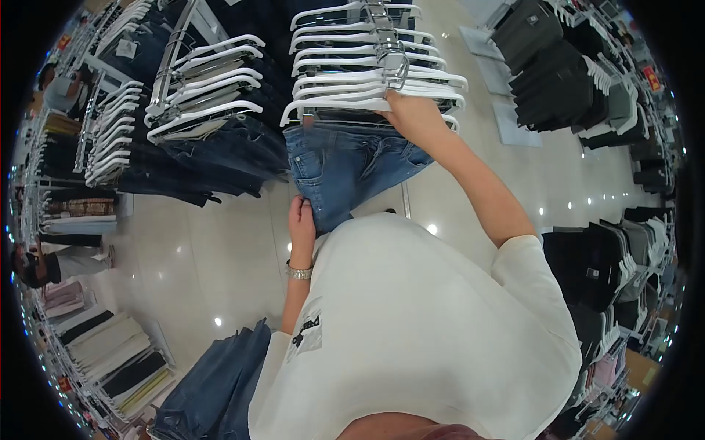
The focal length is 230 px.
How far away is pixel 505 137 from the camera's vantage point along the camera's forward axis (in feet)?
5.032

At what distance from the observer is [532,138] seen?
1559 mm

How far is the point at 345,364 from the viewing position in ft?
0.670

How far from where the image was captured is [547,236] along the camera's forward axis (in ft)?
3.797

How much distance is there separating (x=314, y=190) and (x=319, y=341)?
0.298 meters

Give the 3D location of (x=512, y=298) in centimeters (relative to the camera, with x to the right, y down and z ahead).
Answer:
(19.8, 10.1, 21.0)

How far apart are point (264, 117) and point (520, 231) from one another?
65.0 centimetres

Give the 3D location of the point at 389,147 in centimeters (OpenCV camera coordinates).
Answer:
(8.0, -14.5, 45.4)

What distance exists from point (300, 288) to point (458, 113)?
1786 millimetres

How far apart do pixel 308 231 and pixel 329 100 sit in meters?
0.265

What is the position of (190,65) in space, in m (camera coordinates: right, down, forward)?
(-0.409, -0.384, 0.358)

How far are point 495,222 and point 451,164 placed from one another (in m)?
0.133

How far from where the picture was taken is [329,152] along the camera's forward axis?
1.489 ft

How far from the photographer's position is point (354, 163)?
19.83 inches

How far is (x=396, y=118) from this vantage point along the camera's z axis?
0.358 meters

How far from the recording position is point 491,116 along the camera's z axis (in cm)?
152.7

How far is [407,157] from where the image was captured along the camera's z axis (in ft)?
1.634

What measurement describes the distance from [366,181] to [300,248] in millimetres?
237
